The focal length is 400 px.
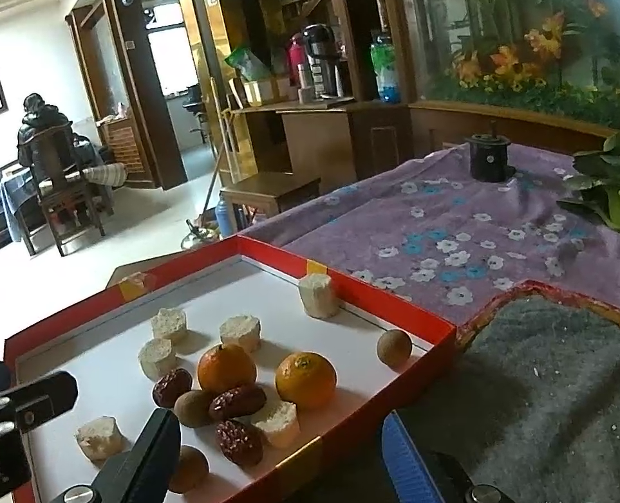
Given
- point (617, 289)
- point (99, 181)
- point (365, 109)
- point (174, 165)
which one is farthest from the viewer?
point (174, 165)

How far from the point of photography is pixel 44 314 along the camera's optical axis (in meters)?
1.91

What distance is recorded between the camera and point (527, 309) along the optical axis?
270mm

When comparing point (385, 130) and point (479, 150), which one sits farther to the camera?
point (385, 130)

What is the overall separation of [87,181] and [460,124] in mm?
2764

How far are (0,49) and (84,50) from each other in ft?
3.65

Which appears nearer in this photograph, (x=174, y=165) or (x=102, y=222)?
(x=102, y=222)

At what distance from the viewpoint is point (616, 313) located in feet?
0.80

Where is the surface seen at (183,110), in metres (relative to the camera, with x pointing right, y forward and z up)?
(-1.391, 4.177, 1.646)

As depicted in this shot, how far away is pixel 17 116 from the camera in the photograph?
3.60m

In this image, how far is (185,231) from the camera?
2594 mm

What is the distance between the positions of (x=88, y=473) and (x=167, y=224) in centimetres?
283.2

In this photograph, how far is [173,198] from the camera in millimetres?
3371

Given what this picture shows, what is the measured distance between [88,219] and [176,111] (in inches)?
64.69

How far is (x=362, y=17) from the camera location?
4.990 ft

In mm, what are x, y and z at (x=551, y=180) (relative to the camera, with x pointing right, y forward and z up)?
(379, 537, 126)

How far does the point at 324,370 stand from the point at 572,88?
4.594ft

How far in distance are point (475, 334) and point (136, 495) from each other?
0.813ft

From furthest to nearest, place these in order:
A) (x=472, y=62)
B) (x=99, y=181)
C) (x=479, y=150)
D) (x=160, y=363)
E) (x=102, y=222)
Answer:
(x=102, y=222)
(x=99, y=181)
(x=472, y=62)
(x=479, y=150)
(x=160, y=363)

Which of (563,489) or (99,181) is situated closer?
(563,489)

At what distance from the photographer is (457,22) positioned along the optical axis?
4.138ft

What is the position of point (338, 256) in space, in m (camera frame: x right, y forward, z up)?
(0.029, 0.402, -0.005)

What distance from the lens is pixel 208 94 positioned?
7.210ft
